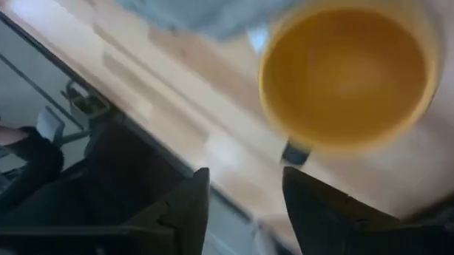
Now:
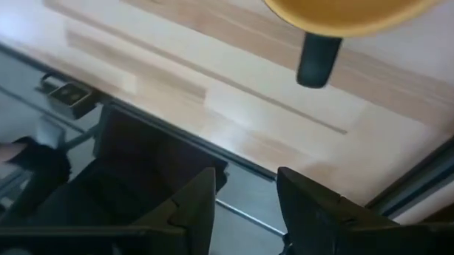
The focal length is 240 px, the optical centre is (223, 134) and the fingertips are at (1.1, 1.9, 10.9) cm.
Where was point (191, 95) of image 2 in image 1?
[195, 133]
